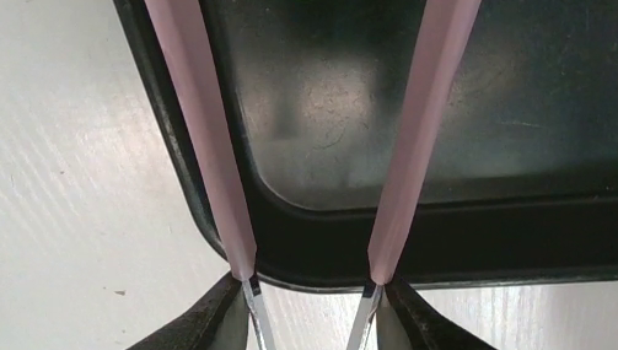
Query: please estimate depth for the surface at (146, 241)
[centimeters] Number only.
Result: 20.3
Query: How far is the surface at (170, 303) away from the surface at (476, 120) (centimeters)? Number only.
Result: 14.7
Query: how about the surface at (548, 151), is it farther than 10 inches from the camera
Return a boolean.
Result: false
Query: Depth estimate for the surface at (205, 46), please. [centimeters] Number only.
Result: 10.7
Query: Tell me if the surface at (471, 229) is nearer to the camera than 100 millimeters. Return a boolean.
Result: false
